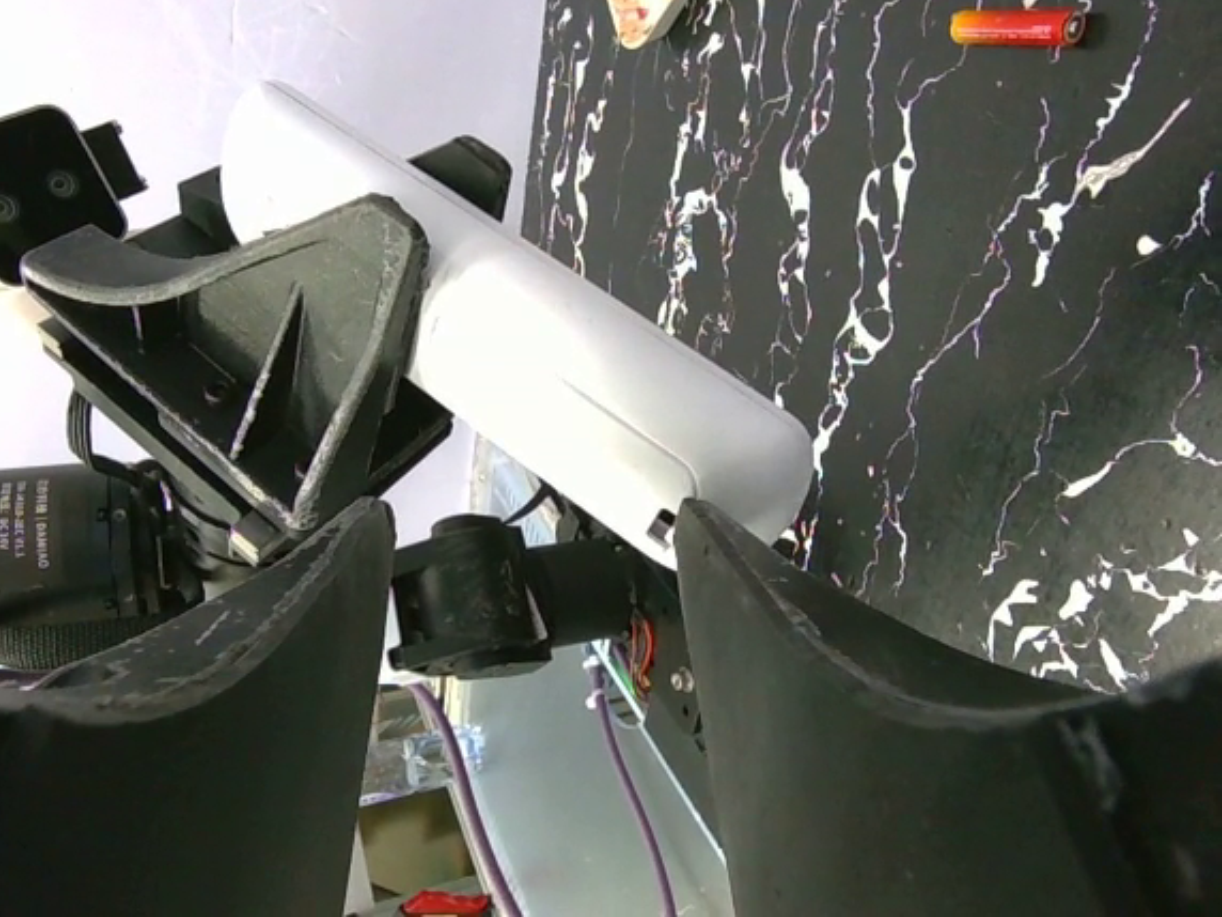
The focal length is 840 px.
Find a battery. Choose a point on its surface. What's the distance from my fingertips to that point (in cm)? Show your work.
Where the fingertips would meet: pixel (536, 522), depth ~ 14.9 cm
Battery: pixel (1000, 28), depth ~ 26.5 cm
Ahead = object depth - fingertip depth = 26.5 - 14.9 = 11.6 cm
Right of the fingertips ~ 14.7 cm
Down from the fingertips ~ -14.2 cm
Distance = sqrt(ahead**2 + right**2 + down**2) = sqrt(11.6**2 + 14.7**2 + (-14.2)**2) = 23.5 cm
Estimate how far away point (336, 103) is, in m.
0.614
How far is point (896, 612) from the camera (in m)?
0.335
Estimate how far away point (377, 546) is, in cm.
13.5
